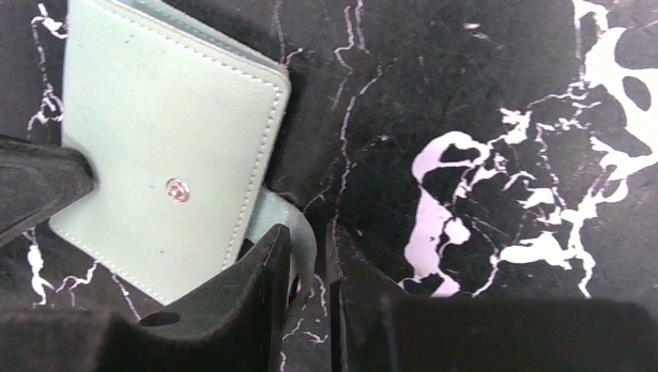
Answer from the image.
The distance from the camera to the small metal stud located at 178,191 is 6 in.
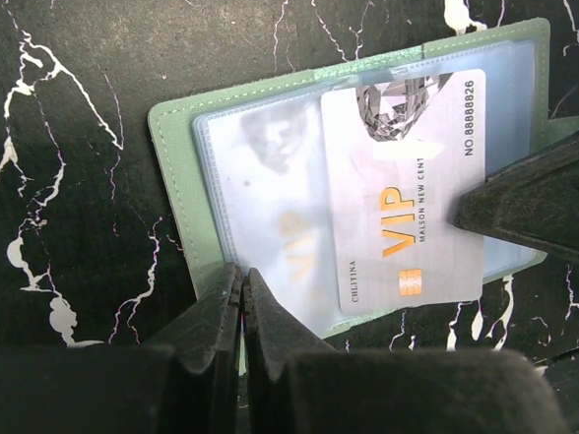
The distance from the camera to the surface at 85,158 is 5 in.
